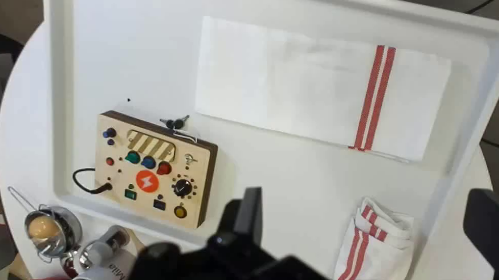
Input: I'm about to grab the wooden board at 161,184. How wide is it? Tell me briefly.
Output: Around 0.200m, I'd say.
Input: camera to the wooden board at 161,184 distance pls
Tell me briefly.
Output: Close to 0.602m.
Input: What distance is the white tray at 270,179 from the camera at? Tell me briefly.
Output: I'd say 0.592m.
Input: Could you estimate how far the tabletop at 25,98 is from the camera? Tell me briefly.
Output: Roughly 0.651m from the viewpoint.
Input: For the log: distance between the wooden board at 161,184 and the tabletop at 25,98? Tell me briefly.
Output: Close to 0.296m.
